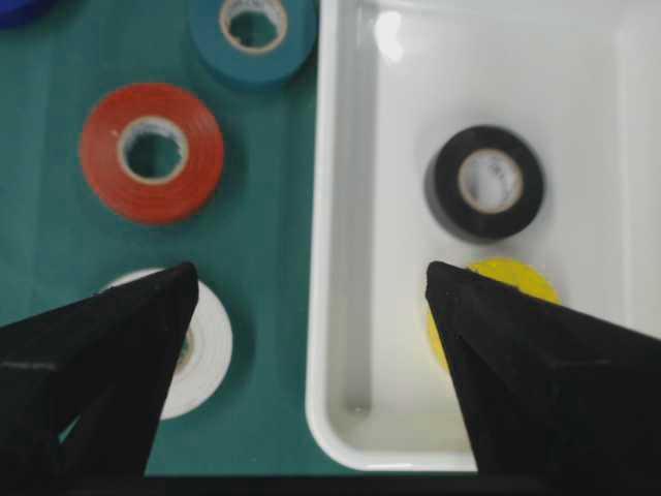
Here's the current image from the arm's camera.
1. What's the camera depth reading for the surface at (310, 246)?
14.9 in.
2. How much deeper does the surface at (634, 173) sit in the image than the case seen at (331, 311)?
2.9 in.
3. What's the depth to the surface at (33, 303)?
13.7 in.
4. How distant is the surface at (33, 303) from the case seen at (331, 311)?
6.1 in.
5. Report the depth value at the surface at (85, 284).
13.9 in.
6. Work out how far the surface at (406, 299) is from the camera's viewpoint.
15.0 in.
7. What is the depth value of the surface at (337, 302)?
14.3 in.
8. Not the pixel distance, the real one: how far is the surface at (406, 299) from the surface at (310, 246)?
2.5 in.
